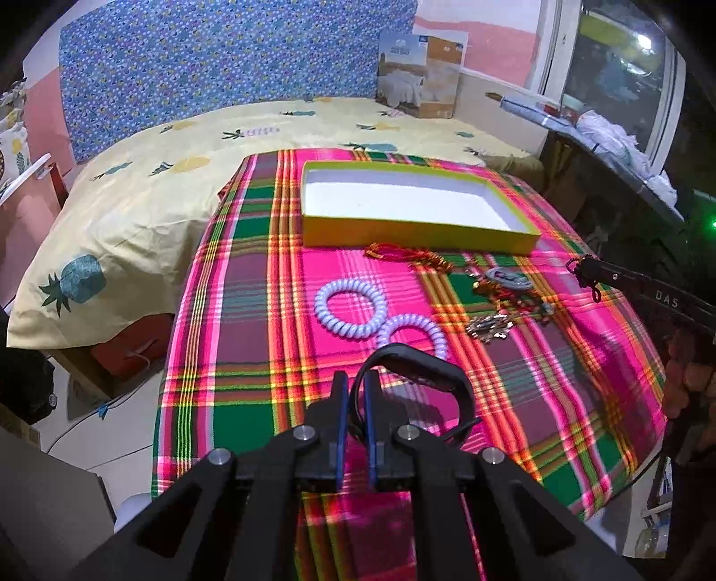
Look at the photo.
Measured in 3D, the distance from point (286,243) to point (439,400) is 19.2 centimeters.
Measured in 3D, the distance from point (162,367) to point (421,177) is 80.1 centimeters.
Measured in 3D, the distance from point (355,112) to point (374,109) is 20.9 centimeters.
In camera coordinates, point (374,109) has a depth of 120.5 centimeters.
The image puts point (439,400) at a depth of 16.7 centimeters.
